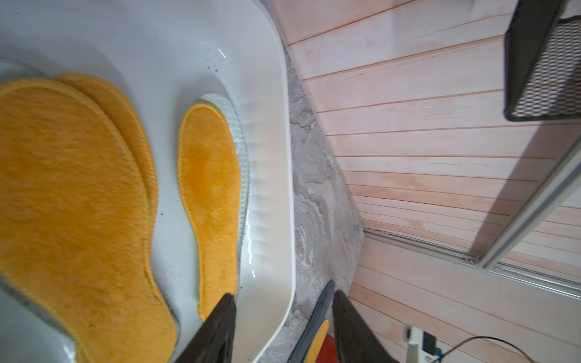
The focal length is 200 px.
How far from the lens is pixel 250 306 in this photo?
291 mm

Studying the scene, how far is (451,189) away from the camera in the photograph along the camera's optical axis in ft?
1.59

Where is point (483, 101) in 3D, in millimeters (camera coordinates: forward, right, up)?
(301, 295, 117)

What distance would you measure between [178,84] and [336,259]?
1.818 feet

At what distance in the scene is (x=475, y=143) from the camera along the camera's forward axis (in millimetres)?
363

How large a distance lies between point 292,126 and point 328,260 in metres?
0.37

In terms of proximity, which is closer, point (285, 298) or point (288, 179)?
point (288, 179)

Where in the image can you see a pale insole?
(241, 141)

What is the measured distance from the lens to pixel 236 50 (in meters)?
0.22

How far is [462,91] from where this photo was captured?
11.86 inches

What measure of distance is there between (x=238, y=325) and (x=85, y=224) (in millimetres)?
212

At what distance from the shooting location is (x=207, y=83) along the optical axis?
215 millimetres

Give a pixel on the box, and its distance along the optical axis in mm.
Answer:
[270, 94], 223 mm

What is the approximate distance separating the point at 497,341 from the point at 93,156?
38.36 inches

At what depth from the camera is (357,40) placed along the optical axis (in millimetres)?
282

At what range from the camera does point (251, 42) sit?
199 millimetres

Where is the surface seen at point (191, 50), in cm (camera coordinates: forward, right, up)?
(19.6, -9.1, 12.2)

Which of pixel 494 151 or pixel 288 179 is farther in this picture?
pixel 494 151

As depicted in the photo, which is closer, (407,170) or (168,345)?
(168,345)
